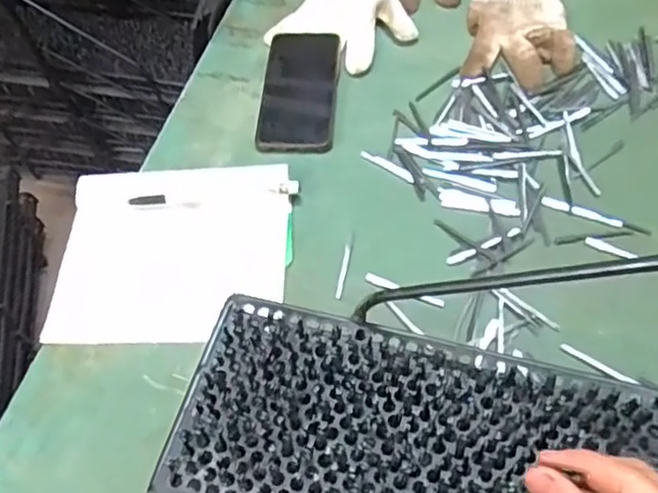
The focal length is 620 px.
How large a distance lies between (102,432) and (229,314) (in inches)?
5.43

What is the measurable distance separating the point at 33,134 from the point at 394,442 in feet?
4.047

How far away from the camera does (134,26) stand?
1166 millimetres

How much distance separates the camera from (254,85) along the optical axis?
0.673 metres

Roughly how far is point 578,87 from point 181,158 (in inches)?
16.05

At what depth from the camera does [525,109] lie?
62.1cm

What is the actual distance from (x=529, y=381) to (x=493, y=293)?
4.85 inches

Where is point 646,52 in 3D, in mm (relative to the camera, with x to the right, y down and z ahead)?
(332, -203, 652)

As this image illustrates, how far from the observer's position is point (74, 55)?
3.649 feet

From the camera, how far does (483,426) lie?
0.378 m

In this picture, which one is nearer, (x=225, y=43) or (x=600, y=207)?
(x=600, y=207)

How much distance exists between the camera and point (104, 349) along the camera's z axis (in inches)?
19.90

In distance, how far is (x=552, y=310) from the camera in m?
0.498

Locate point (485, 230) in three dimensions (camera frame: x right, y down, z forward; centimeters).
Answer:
(13.7, -1.4, 54.2)

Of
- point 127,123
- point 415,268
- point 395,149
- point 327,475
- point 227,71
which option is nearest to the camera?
point 327,475

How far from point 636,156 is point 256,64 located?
15.80 inches

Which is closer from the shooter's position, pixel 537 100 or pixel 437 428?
pixel 437 428

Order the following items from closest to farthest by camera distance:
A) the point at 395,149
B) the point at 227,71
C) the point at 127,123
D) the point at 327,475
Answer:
1. the point at 327,475
2. the point at 395,149
3. the point at 227,71
4. the point at 127,123

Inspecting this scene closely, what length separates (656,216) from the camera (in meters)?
0.543

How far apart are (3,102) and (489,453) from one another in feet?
4.124

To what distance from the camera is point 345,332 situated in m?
0.421

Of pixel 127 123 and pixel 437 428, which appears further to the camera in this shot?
pixel 127 123

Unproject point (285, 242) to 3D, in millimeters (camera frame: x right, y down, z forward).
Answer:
(-39, -4, 553)
